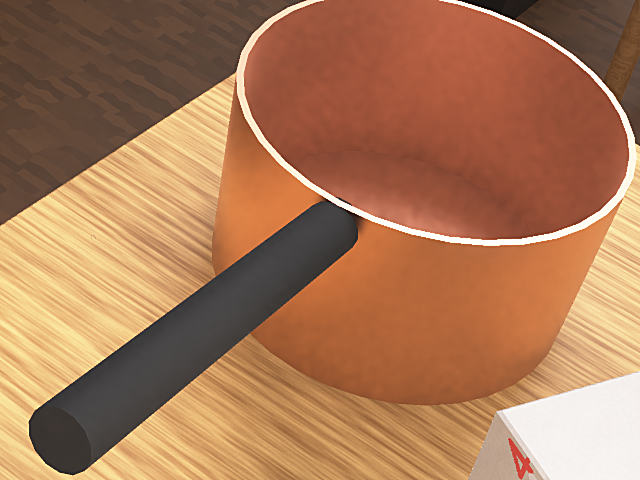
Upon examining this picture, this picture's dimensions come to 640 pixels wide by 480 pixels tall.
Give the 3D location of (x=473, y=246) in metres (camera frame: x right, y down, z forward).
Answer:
(0.057, 0.002, 0.515)

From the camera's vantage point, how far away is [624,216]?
700mm

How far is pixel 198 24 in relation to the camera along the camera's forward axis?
1.958 m

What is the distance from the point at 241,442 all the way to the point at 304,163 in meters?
0.176

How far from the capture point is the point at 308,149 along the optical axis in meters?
0.680

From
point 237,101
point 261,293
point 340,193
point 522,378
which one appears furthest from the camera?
point 340,193

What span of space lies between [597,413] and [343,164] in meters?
0.390

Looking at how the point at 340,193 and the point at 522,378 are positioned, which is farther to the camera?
the point at 340,193

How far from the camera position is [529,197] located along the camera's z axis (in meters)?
0.667

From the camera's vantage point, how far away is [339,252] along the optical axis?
50.9 centimetres

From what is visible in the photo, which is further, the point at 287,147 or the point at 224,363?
the point at 287,147

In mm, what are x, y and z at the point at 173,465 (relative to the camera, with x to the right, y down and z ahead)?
(-56, 87, 533)

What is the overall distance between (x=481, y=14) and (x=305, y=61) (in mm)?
84

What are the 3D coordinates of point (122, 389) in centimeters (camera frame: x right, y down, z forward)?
(-5.7, 4.3, 39.9)

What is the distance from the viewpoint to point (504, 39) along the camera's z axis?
25.20 inches

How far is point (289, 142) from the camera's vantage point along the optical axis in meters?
0.668

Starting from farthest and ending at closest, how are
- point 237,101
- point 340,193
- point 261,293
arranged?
point 340,193 → point 237,101 → point 261,293

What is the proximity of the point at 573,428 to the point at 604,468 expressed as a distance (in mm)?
11

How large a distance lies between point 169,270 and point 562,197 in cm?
18.5

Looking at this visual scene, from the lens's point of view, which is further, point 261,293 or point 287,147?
point 287,147

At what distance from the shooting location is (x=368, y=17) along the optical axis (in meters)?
0.639

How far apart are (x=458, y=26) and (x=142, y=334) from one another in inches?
11.08

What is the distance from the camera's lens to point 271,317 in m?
0.575
